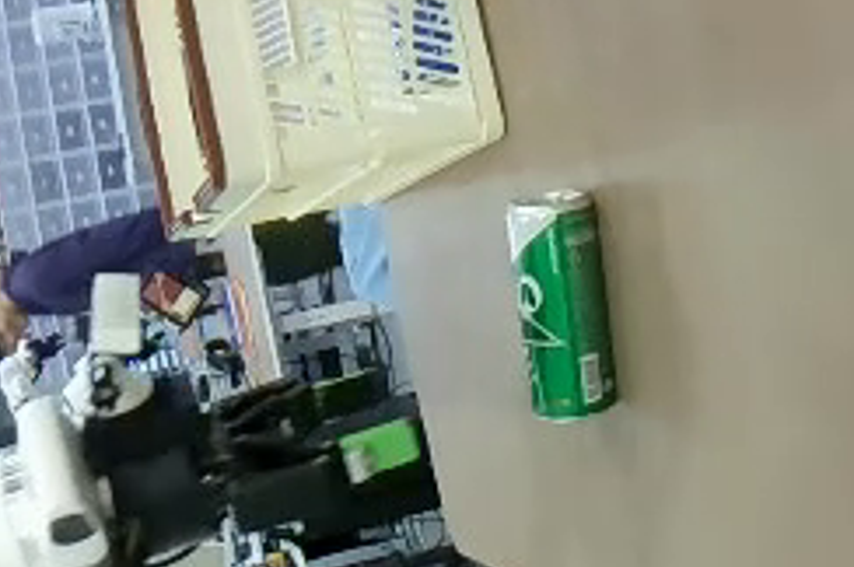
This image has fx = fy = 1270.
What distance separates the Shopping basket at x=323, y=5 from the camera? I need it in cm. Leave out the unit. 79.5
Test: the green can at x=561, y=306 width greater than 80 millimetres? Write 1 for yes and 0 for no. 0
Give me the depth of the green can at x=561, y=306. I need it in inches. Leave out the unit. 28.5
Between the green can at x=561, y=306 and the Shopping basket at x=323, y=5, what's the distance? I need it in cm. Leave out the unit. 26.2
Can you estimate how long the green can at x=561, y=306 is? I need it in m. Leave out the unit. 0.133
